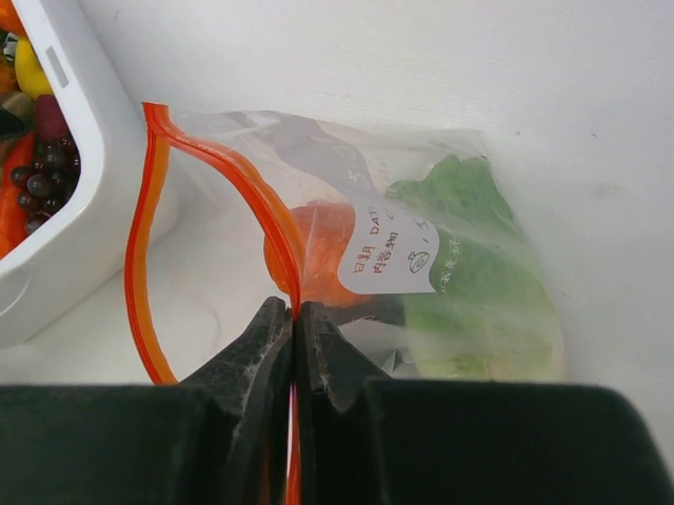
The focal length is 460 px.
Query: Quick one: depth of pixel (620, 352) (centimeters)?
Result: 32.9 cm
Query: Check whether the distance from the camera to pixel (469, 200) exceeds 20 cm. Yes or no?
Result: Yes
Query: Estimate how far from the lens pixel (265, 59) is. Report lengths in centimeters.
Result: 42.8 cm
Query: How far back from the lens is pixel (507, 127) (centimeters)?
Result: 36.5 cm
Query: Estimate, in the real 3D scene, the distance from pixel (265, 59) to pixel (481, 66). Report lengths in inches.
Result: 7.7 in
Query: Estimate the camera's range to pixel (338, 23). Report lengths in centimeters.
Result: 41.2 cm
